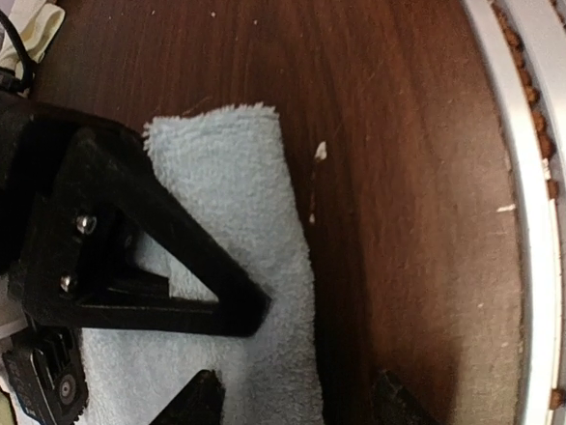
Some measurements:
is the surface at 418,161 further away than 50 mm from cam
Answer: Yes.
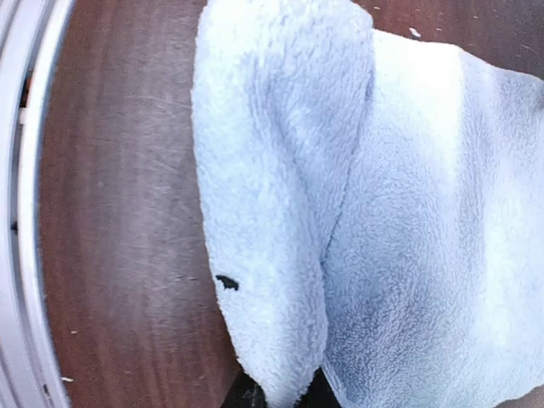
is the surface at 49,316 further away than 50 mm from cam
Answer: Yes.
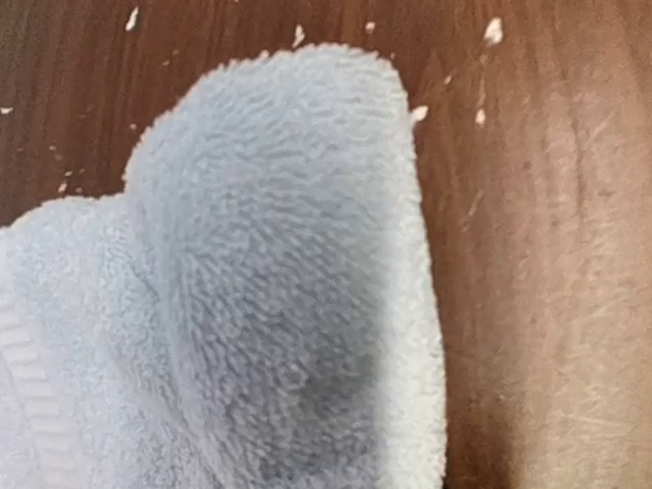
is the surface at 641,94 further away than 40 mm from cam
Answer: Yes.
